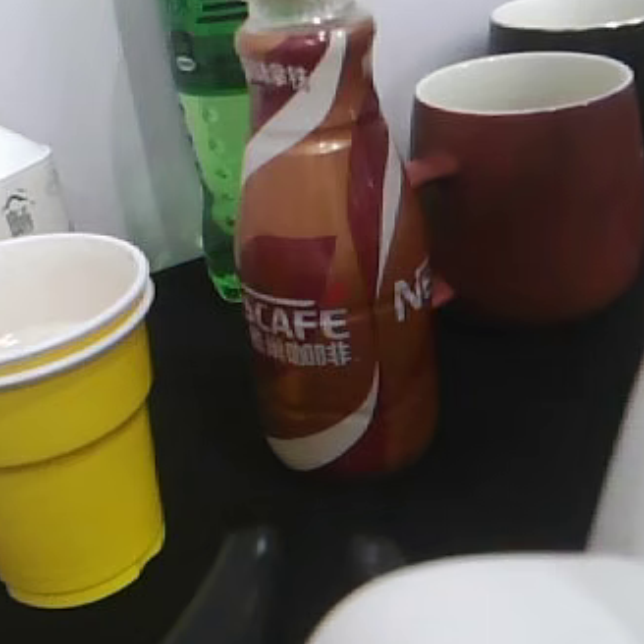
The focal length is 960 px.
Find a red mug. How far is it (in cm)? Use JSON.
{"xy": [527, 169], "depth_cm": 32.7}
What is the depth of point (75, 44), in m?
0.39
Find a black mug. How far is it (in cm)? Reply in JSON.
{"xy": [631, 24], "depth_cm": 41.5}
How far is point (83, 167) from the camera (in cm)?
41.2
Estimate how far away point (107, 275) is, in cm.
26.1
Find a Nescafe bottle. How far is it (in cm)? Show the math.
Location: (330, 228)
Edges: (242, 199), (404, 179)
Size in pixels = √((404 - 242)² + (199 - 179)²) = 163 px
Actual size ≈ 4.4 cm
Distance = focal length · actual size / size in pixels = 960 · 4.4 / 163 = 25.9 cm
